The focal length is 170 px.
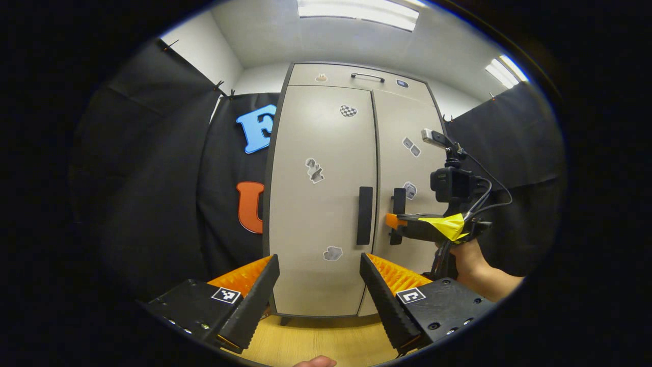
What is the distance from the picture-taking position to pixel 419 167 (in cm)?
37.1

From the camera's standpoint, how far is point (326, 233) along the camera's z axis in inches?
13.72

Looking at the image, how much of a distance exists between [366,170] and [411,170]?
12.3cm

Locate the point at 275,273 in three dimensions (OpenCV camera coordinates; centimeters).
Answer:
(-4.6, 9.2, 12.6)

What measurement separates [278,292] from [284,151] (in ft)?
1.361

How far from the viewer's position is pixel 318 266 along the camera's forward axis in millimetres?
341

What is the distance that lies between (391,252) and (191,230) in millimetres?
888

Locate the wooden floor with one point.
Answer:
(326, 341)

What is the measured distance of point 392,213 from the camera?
13.98 inches

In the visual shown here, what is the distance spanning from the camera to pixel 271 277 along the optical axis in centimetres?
11.3

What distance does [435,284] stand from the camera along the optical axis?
0.063 metres

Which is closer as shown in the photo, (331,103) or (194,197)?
(331,103)

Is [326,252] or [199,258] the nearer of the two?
[326,252]

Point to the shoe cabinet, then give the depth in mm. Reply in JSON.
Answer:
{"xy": [326, 204], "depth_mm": 354}

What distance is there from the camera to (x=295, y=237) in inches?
13.53

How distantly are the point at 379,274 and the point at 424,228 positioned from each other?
111 mm

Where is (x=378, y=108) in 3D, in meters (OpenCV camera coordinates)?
(0.147, -0.243, 0.387)

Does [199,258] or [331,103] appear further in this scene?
[199,258]

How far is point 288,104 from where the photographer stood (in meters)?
0.372
